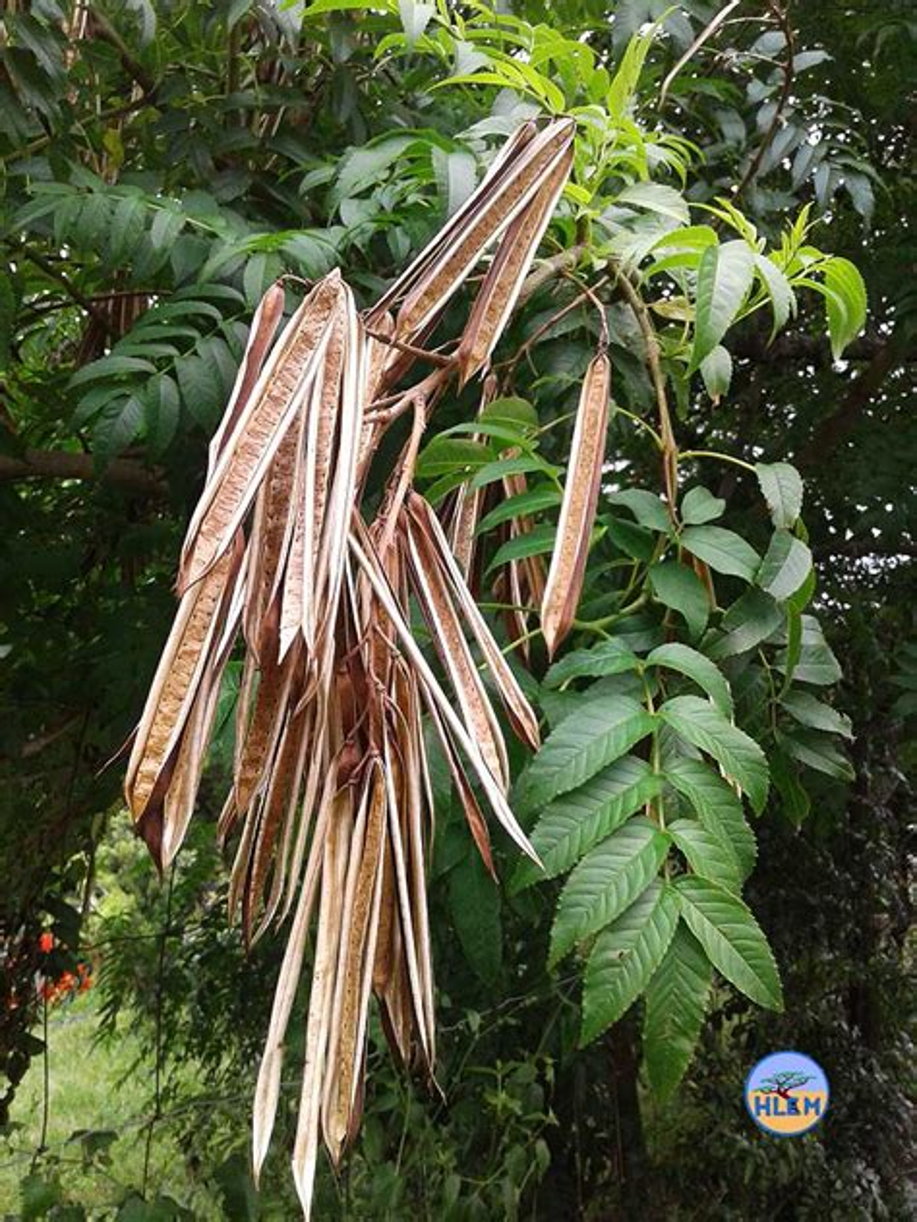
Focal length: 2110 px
If you measured the serrated green leaflet at (676,1012) with a tape, what would you get along its longest side (cm)? Reply in plain English. Answer: The real-world length of the serrated green leaflet at (676,1012) comes to approximately 8.7 centimeters.
teleop here, will the hanging seed cluster at (351,646) fit between the pads at 10 centimeters open? (Y/N) Answer: N.
Teleop here, how wide is the dried seed pod at (577,507) so I can set the jaws (cm)? Reply in plain English. Answer: The estimated width of the dried seed pod at (577,507) is 1.7 centimeters.
How long is the dried seed pod at (577,507) in reality (cm)? Reply in plain English. Answer: The actual length of the dried seed pod at (577,507) is close to 17.1 centimeters.
What size is the hanging seed cluster at (351,646) along its longest edge (cm)? Reply in plain English. Answer: The object referred to as the hanging seed cluster at (351,646) is roughly 57.2 centimeters long.
